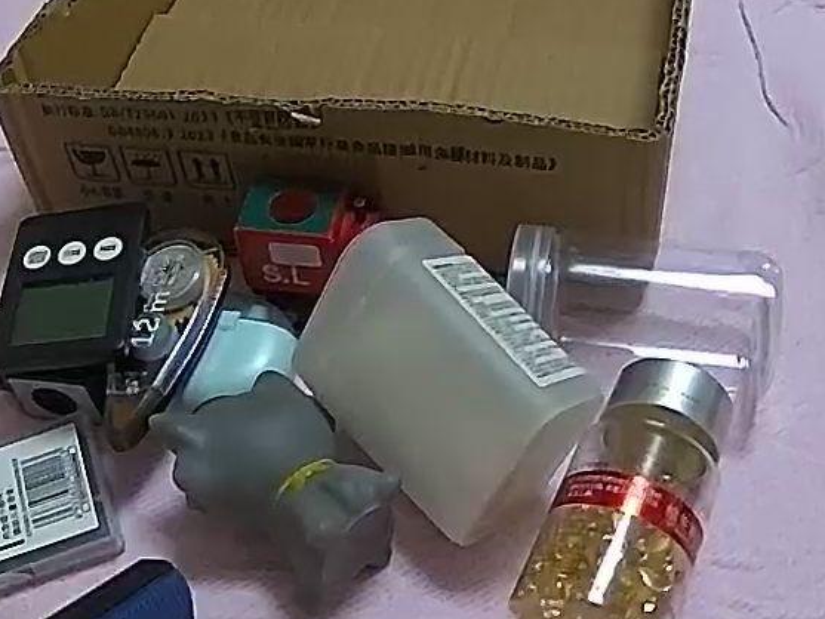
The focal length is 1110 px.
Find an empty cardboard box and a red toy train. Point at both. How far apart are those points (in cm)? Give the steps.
Empty cardboard box: pixel (353, 160), depth ≈ 37.8 cm
Red toy train: pixel (294, 234), depth ≈ 36.7 cm
Difference across the image ≈ 3.2 cm
Depth difference = 37.8 - 36.7 = 1.1 cm
Distance = sqrt(difference across the image^2 + depth difference^2) = sqrt(3.2^2 + 1.1^2) = 3.4 cm
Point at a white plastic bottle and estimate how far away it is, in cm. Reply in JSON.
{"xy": [442, 375], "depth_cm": 32.0}
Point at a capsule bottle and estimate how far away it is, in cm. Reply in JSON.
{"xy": [627, 538], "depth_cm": 30.9}
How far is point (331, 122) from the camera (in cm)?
36.5
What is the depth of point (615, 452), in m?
0.329
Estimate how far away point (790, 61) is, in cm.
51.2
